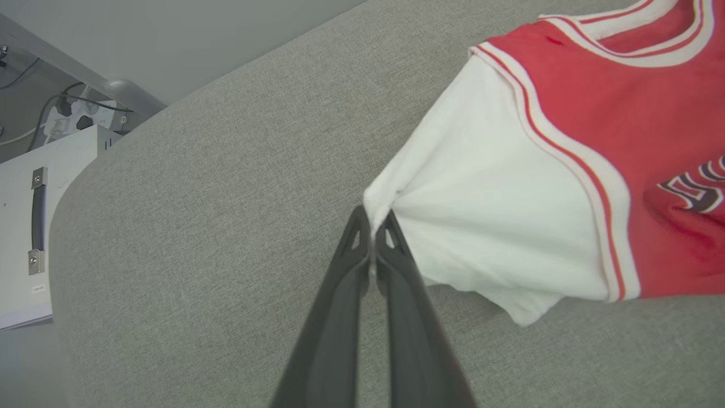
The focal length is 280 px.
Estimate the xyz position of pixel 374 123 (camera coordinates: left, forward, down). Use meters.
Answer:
(-0.010, 0.207, -0.054)

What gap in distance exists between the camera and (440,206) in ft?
0.407

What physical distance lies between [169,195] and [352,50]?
194mm

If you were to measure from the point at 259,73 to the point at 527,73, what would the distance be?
8.44 inches

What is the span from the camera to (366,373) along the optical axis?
0.540ft

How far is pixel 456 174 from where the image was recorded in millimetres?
135

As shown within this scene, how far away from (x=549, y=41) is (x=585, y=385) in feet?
0.709

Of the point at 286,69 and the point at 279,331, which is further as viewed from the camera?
the point at 286,69

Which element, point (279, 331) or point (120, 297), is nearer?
point (279, 331)

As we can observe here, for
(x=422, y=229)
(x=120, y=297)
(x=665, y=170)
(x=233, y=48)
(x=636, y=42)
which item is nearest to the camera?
(x=422, y=229)

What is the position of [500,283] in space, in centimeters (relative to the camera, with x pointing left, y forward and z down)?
(-6.8, 13.3, 4.3)

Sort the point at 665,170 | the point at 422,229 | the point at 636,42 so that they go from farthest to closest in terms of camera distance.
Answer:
1. the point at 636,42
2. the point at 665,170
3. the point at 422,229

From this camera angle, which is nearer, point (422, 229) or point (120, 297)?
point (422, 229)

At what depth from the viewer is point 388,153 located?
0.199m

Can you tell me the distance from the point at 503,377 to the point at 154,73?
59.2 centimetres

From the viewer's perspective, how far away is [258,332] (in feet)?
0.602

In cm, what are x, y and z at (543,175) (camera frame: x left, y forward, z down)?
(-9.5, 14.2, -1.0)

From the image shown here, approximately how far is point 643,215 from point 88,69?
2.105 ft

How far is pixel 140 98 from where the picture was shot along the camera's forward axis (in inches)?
18.14

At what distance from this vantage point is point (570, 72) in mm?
167

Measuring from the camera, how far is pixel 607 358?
15.6 cm

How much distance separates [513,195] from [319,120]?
0.485 ft

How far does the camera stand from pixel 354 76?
0.224 meters
